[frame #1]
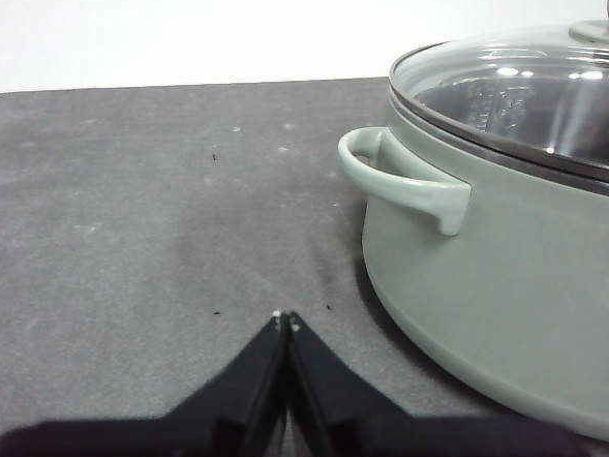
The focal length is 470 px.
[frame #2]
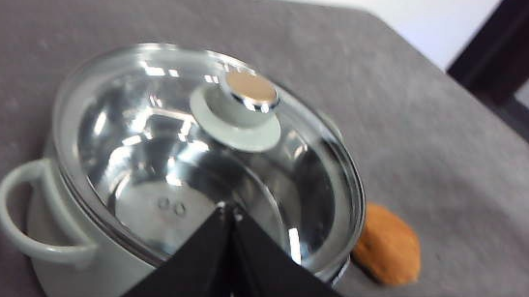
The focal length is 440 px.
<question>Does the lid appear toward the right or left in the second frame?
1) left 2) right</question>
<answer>1</answer>
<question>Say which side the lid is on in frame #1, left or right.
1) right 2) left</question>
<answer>1</answer>
